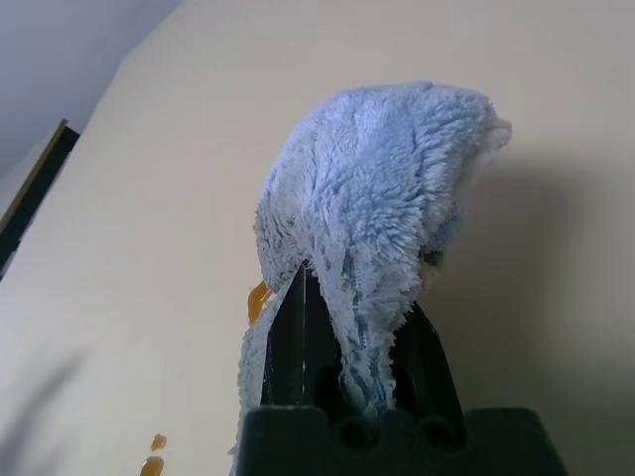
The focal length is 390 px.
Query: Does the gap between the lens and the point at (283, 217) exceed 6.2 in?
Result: No
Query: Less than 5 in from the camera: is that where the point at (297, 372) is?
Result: Yes
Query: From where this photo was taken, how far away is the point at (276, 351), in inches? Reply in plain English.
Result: Along the camera's viewing axis, the point at (276, 351) is 3 in out.
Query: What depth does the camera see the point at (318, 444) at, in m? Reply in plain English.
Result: From where the picture was taken, the point at (318, 444) is about 0.06 m away.
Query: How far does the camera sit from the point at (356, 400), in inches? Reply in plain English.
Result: From the viewpoint of this photo, the point at (356, 400) is 3 in away.
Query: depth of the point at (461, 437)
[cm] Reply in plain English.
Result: The range from the camera to the point at (461, 437) is 6 cm.
